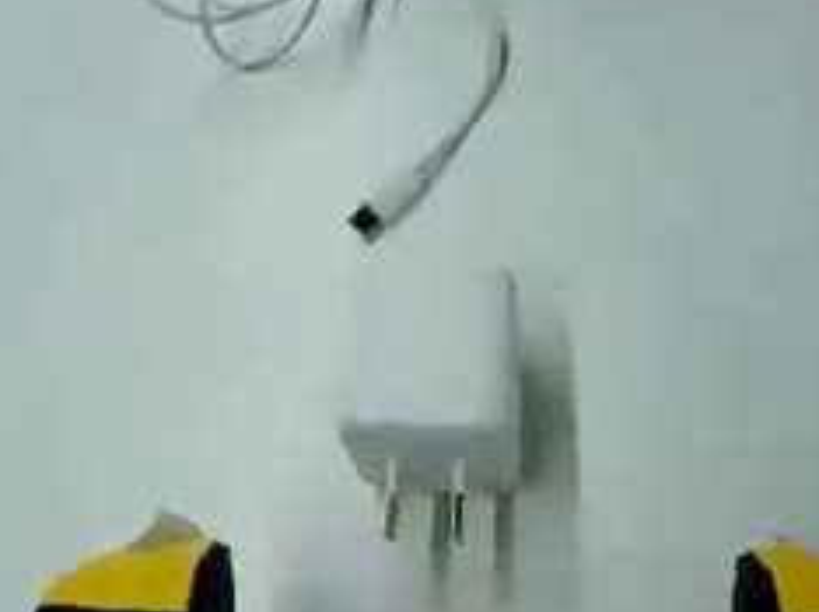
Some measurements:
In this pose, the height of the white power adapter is 3.4 cm.
